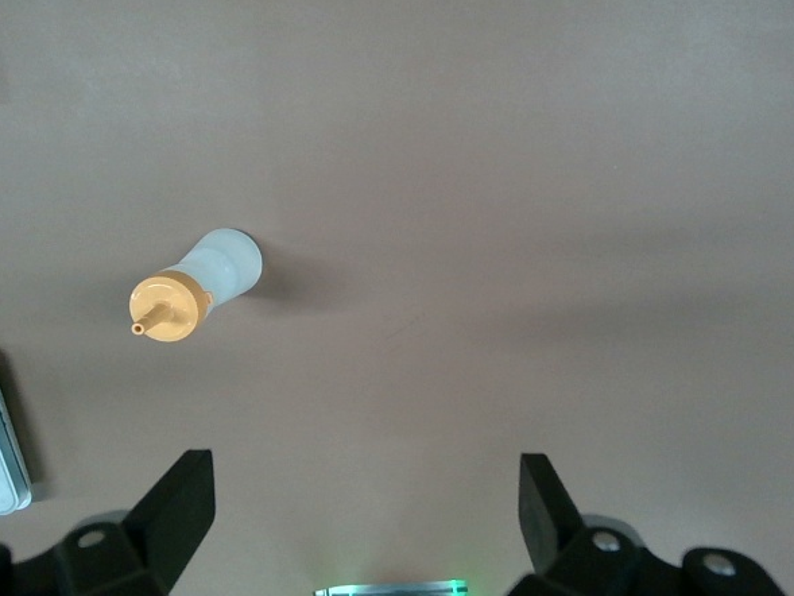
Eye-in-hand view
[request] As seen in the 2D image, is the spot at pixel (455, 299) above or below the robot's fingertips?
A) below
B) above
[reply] B) above
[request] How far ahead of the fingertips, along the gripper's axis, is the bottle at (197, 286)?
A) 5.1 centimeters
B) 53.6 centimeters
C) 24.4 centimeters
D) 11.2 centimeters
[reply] C) 24.4 centimeters
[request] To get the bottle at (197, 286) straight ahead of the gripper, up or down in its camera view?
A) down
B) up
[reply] B) up
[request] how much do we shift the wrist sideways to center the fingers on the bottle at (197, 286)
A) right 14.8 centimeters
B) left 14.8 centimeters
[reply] B) left 14.8 centimeters
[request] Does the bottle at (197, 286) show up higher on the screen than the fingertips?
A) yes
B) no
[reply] A) yes
